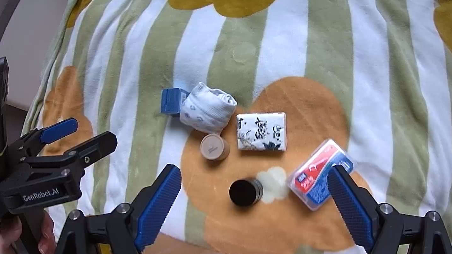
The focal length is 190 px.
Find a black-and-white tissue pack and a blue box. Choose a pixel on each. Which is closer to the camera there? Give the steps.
Black-and-white tissue pack: at (261, 131), depth ≈ 24.3 cm
Blue box: at (172, 101), depth ≈ 27.0 cm
Comparison: 24.3 < 27.0
Answer: black-and-white tissue pack
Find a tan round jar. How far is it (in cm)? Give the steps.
Pixel: (214, 147)
Edge pixels: (199, 147), (229, 147)
Size in the image = 229 - 199 = 30 px
Real size ≈ 4.1 cm
Distance = focal length · real size / size in the image = 190 · 4.1 / 30 = 26.0 cm
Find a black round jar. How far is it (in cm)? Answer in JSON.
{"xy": [245, 192], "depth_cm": 22.3}
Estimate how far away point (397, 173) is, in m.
0.203
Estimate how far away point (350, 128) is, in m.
0.235
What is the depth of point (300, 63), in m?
0.262
